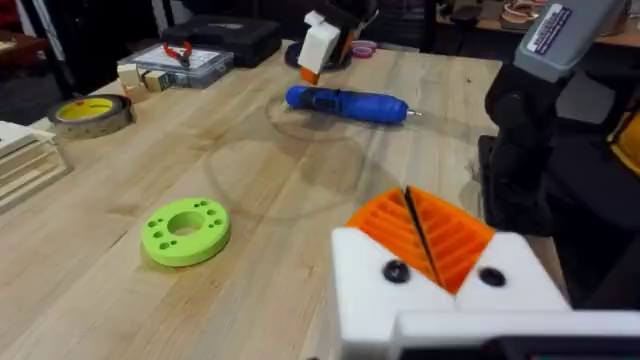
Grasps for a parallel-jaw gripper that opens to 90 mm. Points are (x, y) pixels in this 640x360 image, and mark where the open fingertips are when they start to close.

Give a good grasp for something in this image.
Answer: [[138, 276], [191, 227]]

